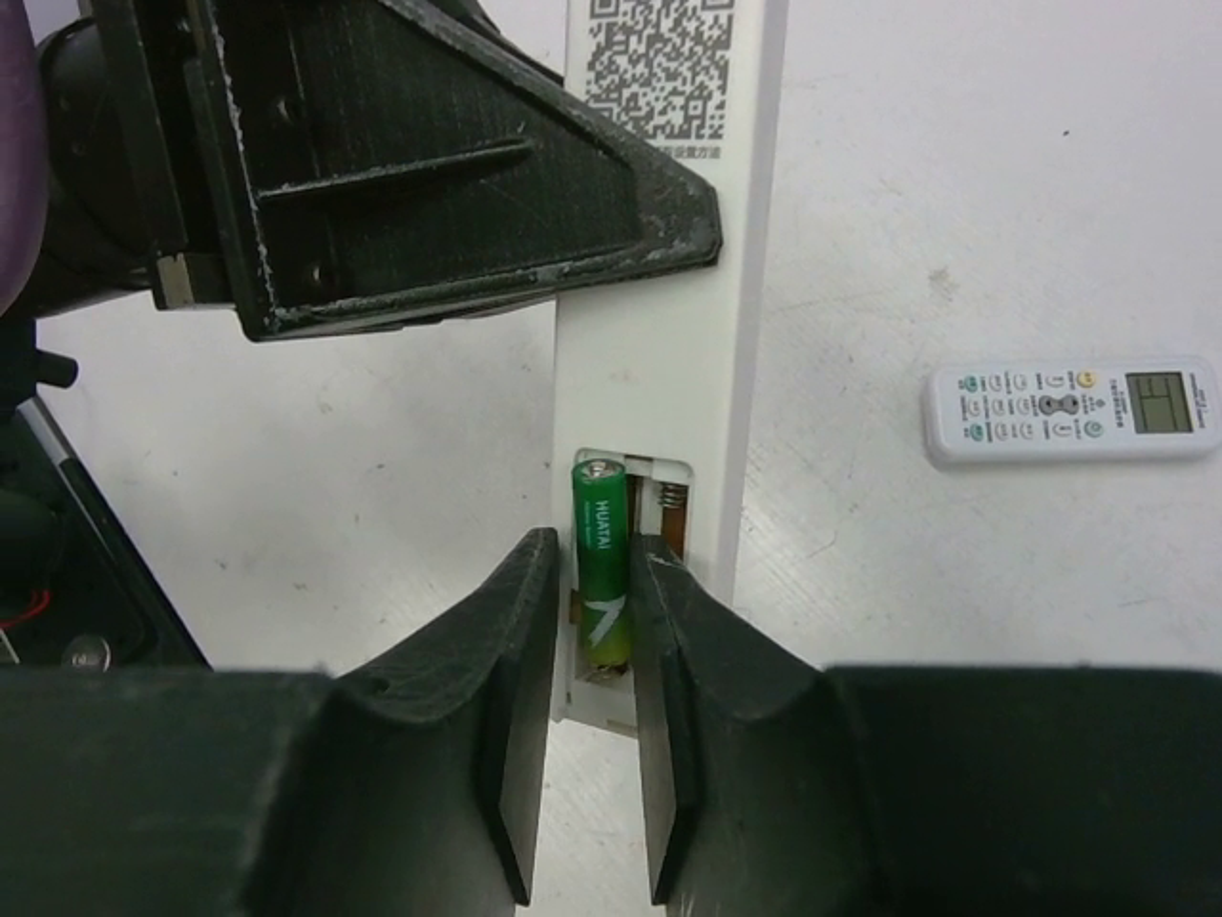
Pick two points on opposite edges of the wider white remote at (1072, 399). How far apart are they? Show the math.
Physical size ≈ 4.8 cm
Edge pixels: (1071, 362), (1074, 459)
Apparent size = √((1074 - 1071)² + (459 - 362)²) = 97 px
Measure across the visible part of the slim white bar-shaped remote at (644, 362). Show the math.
Physical size ≈ 3.6 cm
Edge pixels: (556, 359), (753, 367)
Apparent size = √((753 - 556)² + (367 - 359)²) = 197 px
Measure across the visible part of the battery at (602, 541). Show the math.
Physical size ≈ 4.1 cm
Edge pixels: (599, 459), (607, 667)
Apparent size = √((607 - 599)² + (667 - 459)²) = 208 px
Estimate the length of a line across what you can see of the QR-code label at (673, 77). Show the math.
Physical size ≈ 2.4 cm
Edge pixels: (589, 73), (728, 80)
Apparent size = √((728 - 589)² + (80 - 73)²) = 139 px
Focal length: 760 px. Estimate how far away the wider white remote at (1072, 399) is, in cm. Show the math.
Depth = focal length · physical size / apparent size = 760 · 4.8 / 97 = 37.6 cm
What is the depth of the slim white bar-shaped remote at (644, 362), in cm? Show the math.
Depth = focal length · physical size / apparent size = 760 · 3.6 / 197 = 13.9 cm
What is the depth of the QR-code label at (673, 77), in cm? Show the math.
Depth = focal length · physical size / apparent size = 760 · 2.4 / 139 = 13.1 cm
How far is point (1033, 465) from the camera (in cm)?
37.3
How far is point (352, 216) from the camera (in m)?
0.140
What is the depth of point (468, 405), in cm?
43.0
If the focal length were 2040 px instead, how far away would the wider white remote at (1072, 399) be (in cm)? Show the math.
Depth = focal length · physical size / apparent size = 2040 · 4.8 / 97 = 100.9 cm
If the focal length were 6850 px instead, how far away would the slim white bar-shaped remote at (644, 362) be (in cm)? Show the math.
Depth = focal length · physical size / apparent size = 6850 · 3.6 / 197 = 125.2 cm
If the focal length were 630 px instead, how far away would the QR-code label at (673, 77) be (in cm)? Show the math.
Depth = focal length · physical size / apparent size = 630 · 2.4 / 139 = 10.9 cm
